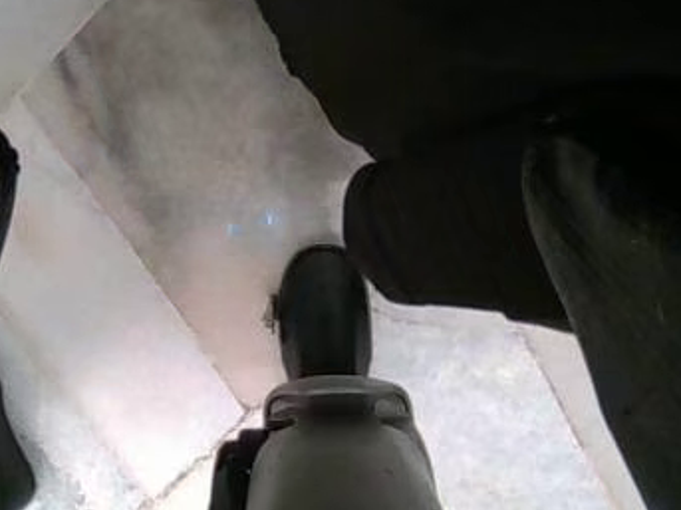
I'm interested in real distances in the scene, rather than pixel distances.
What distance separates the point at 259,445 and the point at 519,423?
33.9 cm

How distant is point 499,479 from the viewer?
0.653 metres

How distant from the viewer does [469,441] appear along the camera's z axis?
0.648m

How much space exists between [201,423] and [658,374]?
0.586 meters

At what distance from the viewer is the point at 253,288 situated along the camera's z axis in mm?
625

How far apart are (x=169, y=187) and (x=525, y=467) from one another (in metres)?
0.357

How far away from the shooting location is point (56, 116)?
0.601 meters

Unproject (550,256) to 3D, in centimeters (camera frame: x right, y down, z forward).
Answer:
(2.5, 0.0, 10.0)

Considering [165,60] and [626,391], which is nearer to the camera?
[626,391]

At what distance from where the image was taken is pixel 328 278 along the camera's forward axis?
0.602 meters

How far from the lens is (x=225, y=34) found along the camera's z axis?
23.60 inches

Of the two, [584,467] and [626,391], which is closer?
[626,391]

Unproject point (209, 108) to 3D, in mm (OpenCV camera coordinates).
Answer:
(-102, -114, 606)

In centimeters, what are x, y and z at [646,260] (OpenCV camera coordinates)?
(2.9, 0.0, 7.9)

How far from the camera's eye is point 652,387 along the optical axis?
0.266 feet

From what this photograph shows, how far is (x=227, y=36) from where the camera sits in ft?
1.968

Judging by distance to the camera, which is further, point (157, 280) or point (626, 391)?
point (157, 280)

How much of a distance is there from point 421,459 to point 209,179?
33.8cm

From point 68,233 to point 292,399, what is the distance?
0.318 m

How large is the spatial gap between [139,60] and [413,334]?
301 millimetres

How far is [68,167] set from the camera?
607mm
